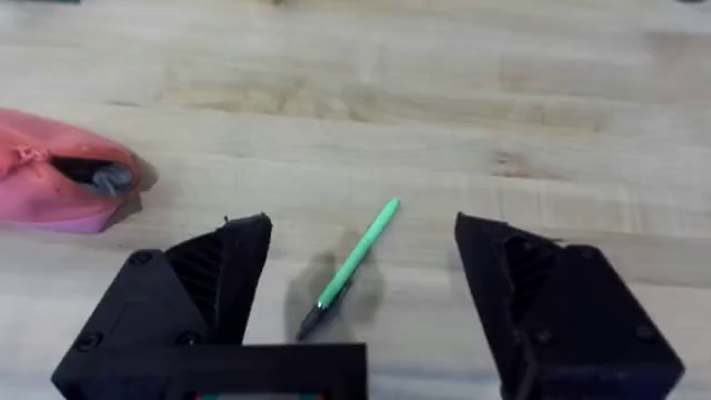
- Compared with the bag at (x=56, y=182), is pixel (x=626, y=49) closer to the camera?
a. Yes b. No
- b. No
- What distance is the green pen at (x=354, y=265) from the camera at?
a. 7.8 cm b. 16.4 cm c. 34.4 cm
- c. 34.4 cm
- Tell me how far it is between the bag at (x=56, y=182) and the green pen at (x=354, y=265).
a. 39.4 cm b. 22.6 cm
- b. 22.6 cm
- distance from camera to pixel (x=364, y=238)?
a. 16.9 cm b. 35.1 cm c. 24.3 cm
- b. 35.1 cm
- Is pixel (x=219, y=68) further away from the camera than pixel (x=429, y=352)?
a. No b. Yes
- b. Yes
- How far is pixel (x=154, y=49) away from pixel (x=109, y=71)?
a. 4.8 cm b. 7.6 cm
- a. 4.8 cm
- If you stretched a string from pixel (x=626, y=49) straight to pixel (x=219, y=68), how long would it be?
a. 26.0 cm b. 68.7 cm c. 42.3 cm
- c. 42.3 cm
